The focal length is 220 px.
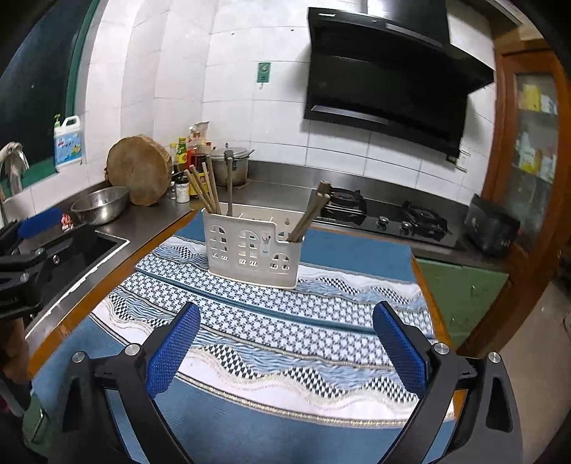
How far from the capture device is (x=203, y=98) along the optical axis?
104.9 cm

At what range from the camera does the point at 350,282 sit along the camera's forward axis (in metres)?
0.468

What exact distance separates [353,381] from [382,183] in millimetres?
1076

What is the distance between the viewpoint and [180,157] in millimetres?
907

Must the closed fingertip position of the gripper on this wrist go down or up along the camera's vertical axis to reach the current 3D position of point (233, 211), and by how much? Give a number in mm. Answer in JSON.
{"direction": "up", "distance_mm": 100}

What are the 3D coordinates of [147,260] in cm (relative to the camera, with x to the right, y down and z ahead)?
(-33.0, 4.2, 45.6)

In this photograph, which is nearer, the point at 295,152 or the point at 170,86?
the point at 170,86

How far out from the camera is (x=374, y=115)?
912 mm

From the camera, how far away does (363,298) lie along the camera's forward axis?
424mm

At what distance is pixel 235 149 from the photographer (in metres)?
1.047

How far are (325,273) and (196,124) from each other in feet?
3.512

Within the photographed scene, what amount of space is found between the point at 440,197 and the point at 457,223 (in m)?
0.191

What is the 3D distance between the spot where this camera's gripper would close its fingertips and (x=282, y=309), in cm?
27.0

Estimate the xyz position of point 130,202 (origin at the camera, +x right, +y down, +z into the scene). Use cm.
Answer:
(-70.8, -18.7, 82.2)

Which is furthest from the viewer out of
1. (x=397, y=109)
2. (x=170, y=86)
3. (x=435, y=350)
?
(x=397, y=109)

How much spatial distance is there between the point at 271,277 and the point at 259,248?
6.6 centimetres

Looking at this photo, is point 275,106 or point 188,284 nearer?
point 188,284

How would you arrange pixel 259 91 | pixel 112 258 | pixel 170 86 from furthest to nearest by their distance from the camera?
pixel 259 91 → pixel 170 86 → pixel 112 258

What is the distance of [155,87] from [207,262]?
2.768 ft

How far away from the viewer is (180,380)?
9.55 inches

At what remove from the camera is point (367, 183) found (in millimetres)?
1114

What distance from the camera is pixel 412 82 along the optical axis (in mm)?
737

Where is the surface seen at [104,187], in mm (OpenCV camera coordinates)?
(-863, -265, 769)

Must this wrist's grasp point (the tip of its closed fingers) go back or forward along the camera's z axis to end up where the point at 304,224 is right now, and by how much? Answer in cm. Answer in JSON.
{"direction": "forward", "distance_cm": 21.4}

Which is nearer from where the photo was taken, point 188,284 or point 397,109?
point 188,284

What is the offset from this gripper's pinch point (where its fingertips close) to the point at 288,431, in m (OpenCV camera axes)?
(0.004, 0.199, 0.070)

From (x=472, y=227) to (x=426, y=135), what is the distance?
0.535 meters
